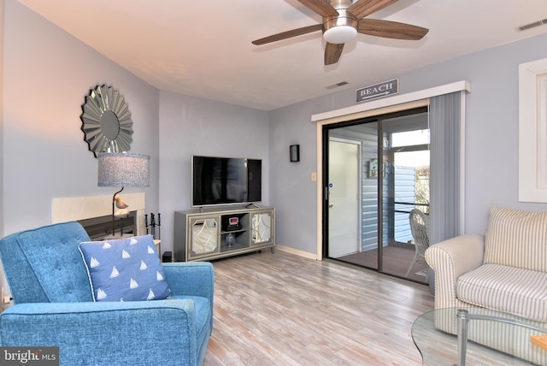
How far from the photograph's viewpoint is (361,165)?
12.7 ft

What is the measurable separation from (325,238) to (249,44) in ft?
9.19

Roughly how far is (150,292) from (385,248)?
288 centimetres

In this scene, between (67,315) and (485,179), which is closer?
(67,315)

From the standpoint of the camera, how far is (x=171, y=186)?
396 cm

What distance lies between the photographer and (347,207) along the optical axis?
4.11 m

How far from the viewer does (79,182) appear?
2.52 meters

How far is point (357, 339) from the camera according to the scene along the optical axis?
6.74ft

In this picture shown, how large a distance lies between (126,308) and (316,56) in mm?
2626

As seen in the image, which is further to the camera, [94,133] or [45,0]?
[94,133]

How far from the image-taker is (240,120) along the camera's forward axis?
470cm

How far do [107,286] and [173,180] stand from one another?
266 centimetres

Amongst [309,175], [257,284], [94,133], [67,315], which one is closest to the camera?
[67,315]

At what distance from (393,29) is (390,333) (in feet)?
6.92

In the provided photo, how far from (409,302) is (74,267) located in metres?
2.67

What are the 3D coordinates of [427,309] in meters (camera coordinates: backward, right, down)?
(-2.51, 1.34, 1.10)

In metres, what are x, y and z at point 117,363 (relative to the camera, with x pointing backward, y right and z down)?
(-1.13, -0.61, 0.70)

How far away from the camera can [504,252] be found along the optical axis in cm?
229

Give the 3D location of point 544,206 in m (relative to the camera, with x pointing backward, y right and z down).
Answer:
(-2.38, 2.23, 0.19)

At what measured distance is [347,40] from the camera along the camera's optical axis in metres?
1.84

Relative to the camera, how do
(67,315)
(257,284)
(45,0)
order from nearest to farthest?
1. (67,315)
2. (45,0)
3. (257,284)

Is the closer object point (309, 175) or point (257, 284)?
point (257, 284)

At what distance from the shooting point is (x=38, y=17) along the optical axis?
2.13 meters
